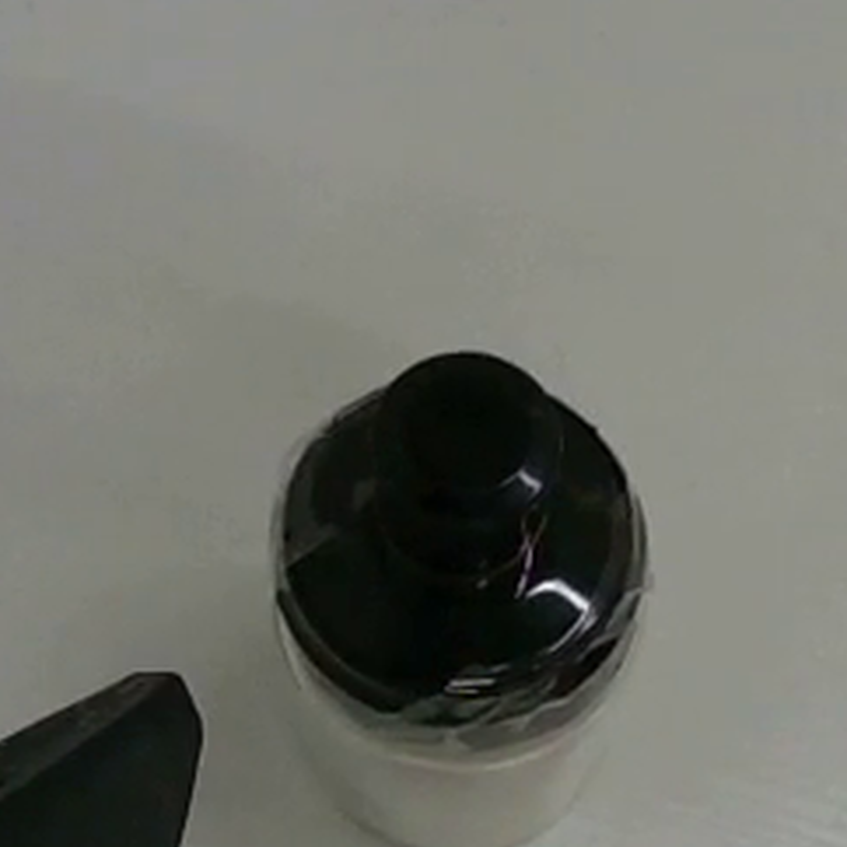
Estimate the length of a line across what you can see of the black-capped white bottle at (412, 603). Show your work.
Physical size ≈ 5.5 cm
Opposite edges: (274, 603), (642, 603)
Apparent size = 642 - 274 = 368 px
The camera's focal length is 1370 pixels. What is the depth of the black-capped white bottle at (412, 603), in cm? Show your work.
Depth = focal length * physical size / apparent size = 1370 * 5.5 / 368 = 20.5 cm
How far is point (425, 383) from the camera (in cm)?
17.6
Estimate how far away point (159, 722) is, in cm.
14.1
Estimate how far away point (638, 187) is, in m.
0.369
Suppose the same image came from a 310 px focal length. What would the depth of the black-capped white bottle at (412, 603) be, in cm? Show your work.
Depth = focal length * physical size / apparent size = 310 * 5.5 / 368 = 4.6 cm
